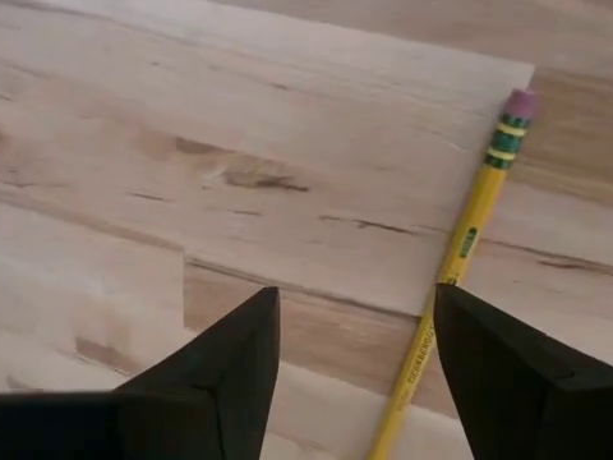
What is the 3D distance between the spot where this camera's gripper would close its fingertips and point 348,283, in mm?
44

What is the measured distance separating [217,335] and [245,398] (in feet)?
0.04

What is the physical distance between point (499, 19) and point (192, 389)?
109 mm

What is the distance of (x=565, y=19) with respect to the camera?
0.323 ft

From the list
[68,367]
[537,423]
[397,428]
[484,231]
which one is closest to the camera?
[537,423]

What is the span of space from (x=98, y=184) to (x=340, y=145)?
104 mm

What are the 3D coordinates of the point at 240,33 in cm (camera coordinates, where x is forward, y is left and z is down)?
(12.5, 2.0, -5.9)

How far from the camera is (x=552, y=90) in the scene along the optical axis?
0.346 feet

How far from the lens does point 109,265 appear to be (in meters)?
0.19

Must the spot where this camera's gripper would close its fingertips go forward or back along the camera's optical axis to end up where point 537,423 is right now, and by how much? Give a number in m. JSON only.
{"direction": "back", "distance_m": 0.047}

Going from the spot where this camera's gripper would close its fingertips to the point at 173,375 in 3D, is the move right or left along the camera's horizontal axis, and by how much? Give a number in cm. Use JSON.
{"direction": "left", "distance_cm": 3.3}

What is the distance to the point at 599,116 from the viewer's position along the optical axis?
105 mm

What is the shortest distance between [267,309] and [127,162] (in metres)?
0.10

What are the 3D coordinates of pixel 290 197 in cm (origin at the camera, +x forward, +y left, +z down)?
(14.5, 0.5, -1.1)

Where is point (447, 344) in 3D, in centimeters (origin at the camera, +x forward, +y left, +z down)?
(9.2, -3.2, 2.6)

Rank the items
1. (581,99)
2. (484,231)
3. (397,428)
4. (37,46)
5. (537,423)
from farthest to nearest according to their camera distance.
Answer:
(397,428)
(37,46)
(484,231)
(581,99)
(537,423)

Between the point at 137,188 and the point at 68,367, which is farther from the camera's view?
the point at 68,367

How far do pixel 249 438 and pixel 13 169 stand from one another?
0.567 feet

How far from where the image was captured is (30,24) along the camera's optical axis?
14.8 cm

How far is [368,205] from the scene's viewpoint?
137mm

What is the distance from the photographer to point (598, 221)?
0.379 feet

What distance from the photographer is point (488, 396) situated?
0.248 ft

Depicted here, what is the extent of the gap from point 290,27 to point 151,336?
0.16 meters

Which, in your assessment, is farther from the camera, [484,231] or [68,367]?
[68,367]

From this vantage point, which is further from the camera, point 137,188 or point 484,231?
point 137,188

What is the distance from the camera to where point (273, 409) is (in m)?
0.20

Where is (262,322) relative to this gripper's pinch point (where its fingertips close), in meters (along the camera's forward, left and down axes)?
(-0.026, 0.022, 0.000)
